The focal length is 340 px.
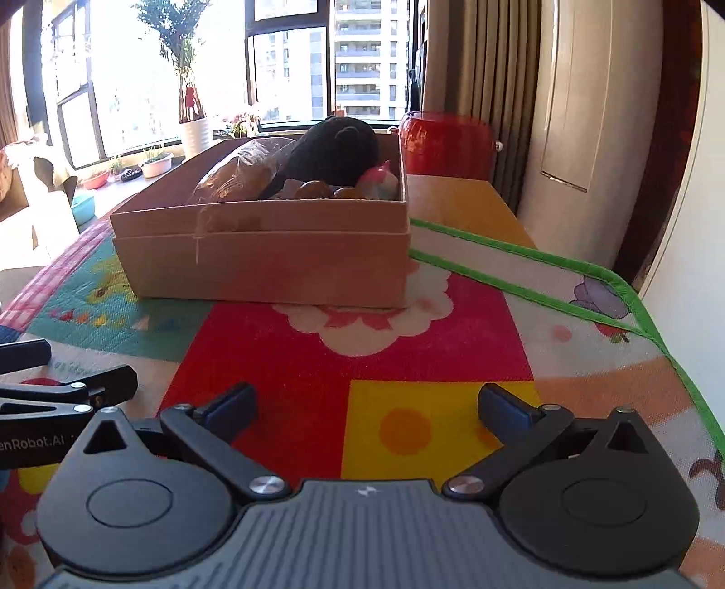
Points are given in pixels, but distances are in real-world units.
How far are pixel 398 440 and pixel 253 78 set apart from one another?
11.542 feet

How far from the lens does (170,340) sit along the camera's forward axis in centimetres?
17.3

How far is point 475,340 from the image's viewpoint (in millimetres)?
172

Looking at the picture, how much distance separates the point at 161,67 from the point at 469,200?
3.709m

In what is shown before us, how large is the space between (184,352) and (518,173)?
1.016m

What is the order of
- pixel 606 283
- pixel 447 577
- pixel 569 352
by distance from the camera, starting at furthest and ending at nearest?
pixel 606 283
pixel 569 352
pixel 447 577

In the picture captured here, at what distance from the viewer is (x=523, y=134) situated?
2.733 feet

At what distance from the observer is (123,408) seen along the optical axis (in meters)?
0.135

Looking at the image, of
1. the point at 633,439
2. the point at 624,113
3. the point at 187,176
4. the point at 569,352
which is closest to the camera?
the point at 633,439

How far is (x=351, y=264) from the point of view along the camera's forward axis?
180 millimetres

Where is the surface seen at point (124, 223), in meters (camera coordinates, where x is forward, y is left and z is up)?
(0.168, 0.155, 0.054)

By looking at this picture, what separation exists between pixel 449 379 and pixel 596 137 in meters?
0.803

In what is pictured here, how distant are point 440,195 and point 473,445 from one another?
296 millimetres

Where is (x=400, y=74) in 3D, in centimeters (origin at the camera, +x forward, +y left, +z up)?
(254.2, -28.3, 214.3)

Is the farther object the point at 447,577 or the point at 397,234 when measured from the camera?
the point at 397,234

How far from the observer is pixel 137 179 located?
2530 millimetres

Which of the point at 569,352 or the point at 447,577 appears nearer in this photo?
the point at 447,577

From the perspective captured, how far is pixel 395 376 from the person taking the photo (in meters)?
0.155

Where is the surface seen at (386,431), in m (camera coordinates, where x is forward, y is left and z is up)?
(0.132, -0.007, -0.050)

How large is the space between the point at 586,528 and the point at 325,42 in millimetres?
3445

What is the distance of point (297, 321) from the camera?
7.34 inches

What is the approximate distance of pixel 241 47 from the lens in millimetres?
2339

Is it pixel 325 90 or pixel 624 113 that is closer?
pixel 624 113
